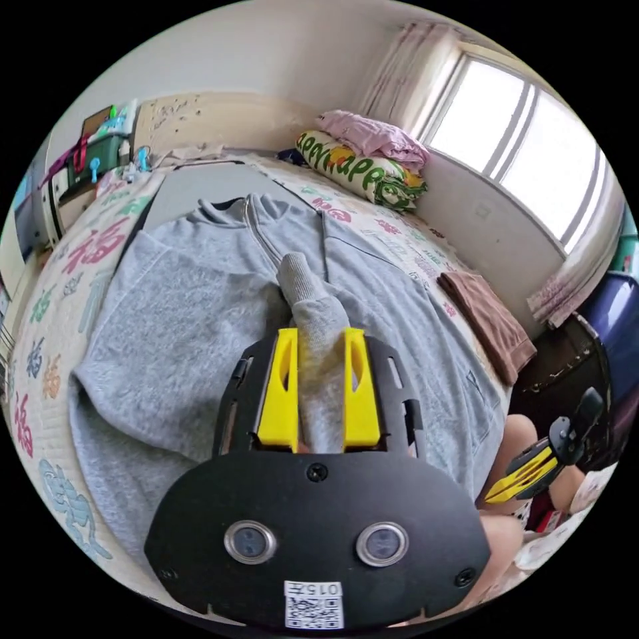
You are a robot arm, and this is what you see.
Looking through the camera, the surface at (308, 176) is about one hundred twenty-four centimetres away.
Relative to the camera, the surface at (405, 345) sits at a depth of thirty-five centimetres.
Between the surface at (438, 207) and the surface at (405, 345), the distance is one hundred seventy-eight centimetres.
The direct distance between the surface at (372, 286) and the surface at (273, 323) works out to twenty-five centimetres.
